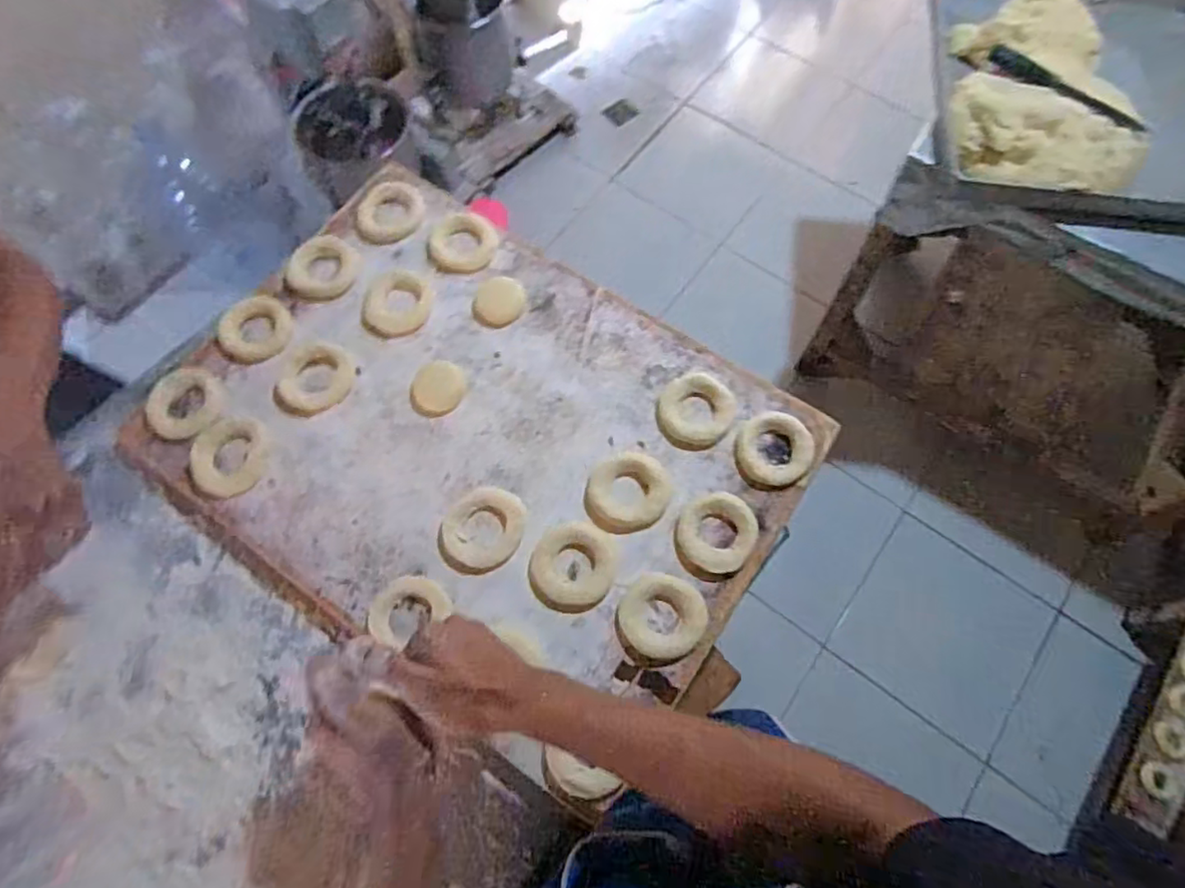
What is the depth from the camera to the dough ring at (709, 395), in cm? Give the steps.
Edge pixels: (655, 411), (736, 411)
Real size parallel to the image plane ≈ 7.9 cm
Size in the image = 736 - 655 = 81 px
Focal length ≈ 640 px
Depth = focal length · real size / size in the image = 640 · 7.9 / 81 = 62.4 cm
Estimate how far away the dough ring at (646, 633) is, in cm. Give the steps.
Edge pixels: (658, 572), (658, 666)
Real size parallel to the image plane ≈ 8.3 cm
Size in the image = 666 - 572 = 94 px
Depth = focal length · real size / size in the image = 640 · 8.3 / 94 = 56.5 cm
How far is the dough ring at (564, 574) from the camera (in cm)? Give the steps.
Edge pixels: (572, 522), (572, 613)
Real size parallel to the image plane ≈ 8.1 cm
Size in the image = 613 - 522 = 91 px
Depth = focal length · real size / size in the image = 640 · 8.1 / 91 = 57.0 cm
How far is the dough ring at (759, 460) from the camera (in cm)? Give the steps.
Edge pixels: (733, 450), (816, 450)
Real size parallel to the image plane ≈ 7.8 cm
Size in the image = 816 - 733 = 83 px
Depth = focal length · real size / size in the image = 640 · 7.8 / 83 = 60.1 cm
